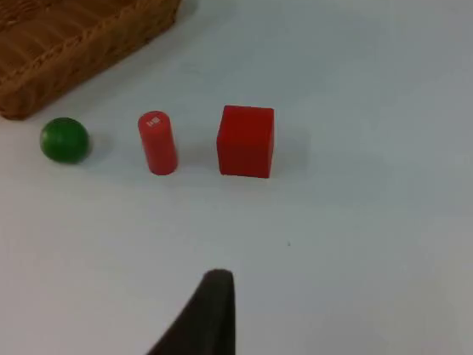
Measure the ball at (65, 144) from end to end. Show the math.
Real size ~ 4.4 cm
Edge pixels: (65, 117), (65, 163)
Apparent size = 163 - 117 = 46 px
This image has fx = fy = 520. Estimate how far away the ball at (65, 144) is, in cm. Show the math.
Distance from the camera = focal length * real size / apparent size = 520 * 4.4 / 46 = 49.7 cm
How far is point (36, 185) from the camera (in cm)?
49.5
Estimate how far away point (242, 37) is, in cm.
63.8
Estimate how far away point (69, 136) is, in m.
0.49
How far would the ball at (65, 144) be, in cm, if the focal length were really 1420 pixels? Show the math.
Distance from the camera = focal length * real size / apparent size = 1420 * 4.4 / 46 = 135.8 cm
